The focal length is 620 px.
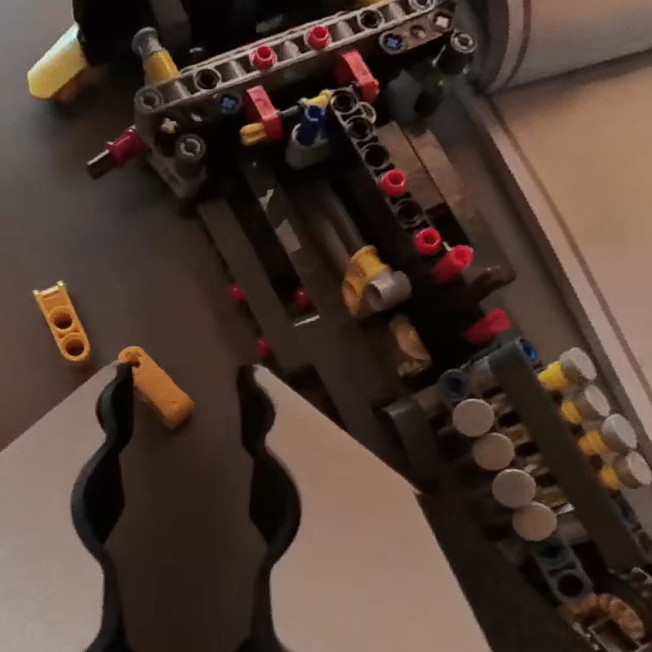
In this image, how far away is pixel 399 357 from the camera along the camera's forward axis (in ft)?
0.567

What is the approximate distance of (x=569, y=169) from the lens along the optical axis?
217mm

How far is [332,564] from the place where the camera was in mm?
80

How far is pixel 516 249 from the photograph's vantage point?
0.205m

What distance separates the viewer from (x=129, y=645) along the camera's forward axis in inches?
5.13

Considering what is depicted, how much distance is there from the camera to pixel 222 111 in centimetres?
16.5

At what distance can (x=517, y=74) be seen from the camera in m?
0.211
